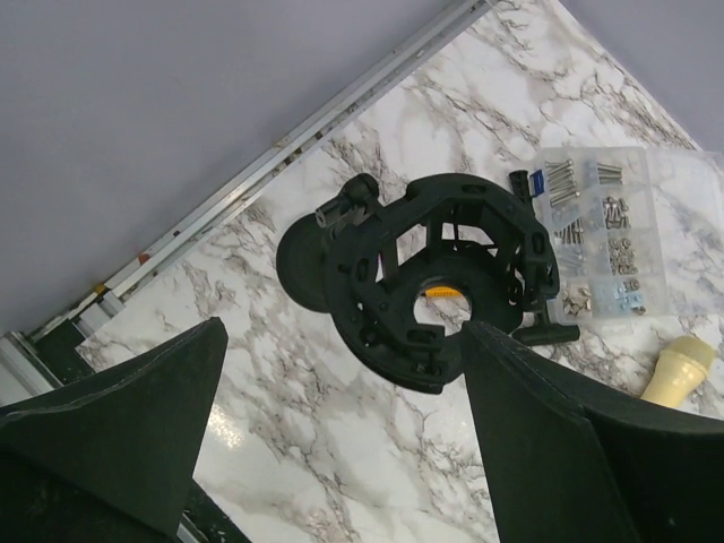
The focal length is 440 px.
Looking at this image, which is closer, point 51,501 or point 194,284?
point 51,501

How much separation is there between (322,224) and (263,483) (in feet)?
1.08

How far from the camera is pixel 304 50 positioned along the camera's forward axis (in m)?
0.41

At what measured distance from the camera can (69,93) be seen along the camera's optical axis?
0.831ft

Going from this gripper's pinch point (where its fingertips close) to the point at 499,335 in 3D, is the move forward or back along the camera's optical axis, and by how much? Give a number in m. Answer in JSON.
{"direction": "back", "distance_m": 0.024}

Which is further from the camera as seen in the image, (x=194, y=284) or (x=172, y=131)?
(x=194, y=284)

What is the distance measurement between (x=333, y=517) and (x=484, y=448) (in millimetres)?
388

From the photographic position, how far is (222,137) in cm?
42.4

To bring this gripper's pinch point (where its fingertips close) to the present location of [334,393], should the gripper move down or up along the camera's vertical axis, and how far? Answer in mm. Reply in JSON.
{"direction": "down", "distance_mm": 104}

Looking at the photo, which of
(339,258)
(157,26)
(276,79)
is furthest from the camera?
(276,79)

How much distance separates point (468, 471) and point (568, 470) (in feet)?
1.46

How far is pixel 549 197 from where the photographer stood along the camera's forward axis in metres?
0.52

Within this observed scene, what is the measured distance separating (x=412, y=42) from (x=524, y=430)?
1.808 ft

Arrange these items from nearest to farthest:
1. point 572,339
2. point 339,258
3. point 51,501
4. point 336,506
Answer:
point 51,501 → point 339,258 → point 336,506 → point 572,339

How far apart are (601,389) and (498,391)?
0.095ft

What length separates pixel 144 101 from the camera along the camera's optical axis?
30.4 cm

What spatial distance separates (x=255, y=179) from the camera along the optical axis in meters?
0.50

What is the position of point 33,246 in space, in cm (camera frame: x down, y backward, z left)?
(-2.4, -34.2, 25.9)

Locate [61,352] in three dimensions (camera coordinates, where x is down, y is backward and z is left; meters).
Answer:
(0.076, -0.443, 0.306)

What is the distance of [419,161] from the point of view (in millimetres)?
514

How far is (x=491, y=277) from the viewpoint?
9.11 inches

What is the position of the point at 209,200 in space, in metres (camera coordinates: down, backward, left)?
(-0.085, -0.494, 0.173)

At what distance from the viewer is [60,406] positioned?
78 millimetres

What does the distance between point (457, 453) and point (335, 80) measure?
1.431 feet

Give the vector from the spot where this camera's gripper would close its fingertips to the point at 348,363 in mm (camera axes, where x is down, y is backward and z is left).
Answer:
(74, -324, 11)

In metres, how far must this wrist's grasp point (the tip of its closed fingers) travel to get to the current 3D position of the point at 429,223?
0.09

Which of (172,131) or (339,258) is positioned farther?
(172,131)
